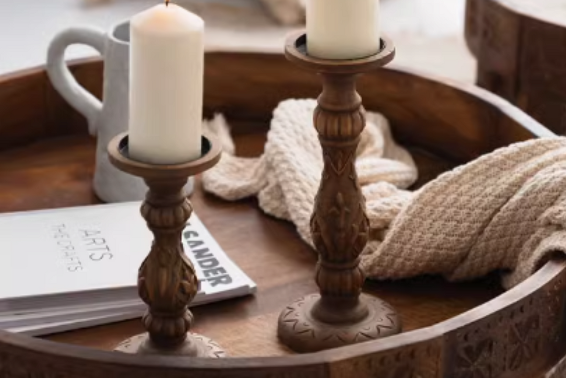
A ruler laid along the white ceramic pitcher would read about 0.19m.
From the camera's viewpoint, the farther of the white pillar candle at (166, 83) and the white ceramic pitcher is the white ceramic pitcher.
